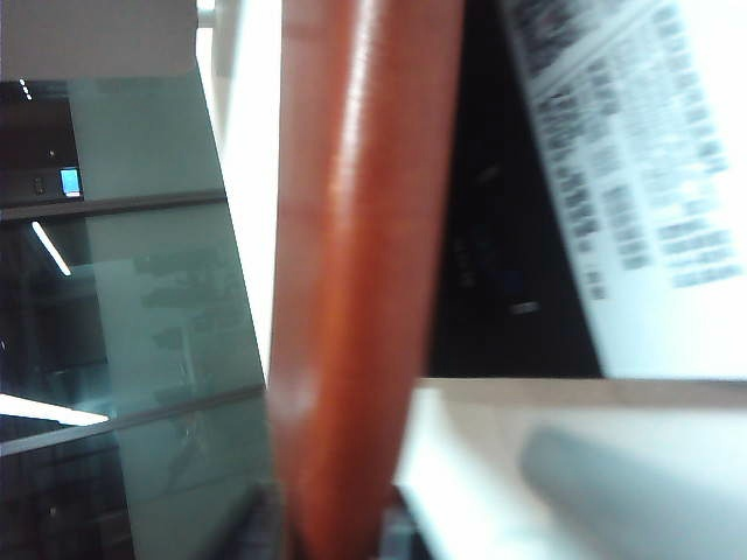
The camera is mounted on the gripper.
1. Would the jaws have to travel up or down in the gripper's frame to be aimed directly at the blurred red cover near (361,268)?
Up.
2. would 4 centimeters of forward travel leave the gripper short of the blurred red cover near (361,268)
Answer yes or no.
No.
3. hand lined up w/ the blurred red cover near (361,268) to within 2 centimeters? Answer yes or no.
No.
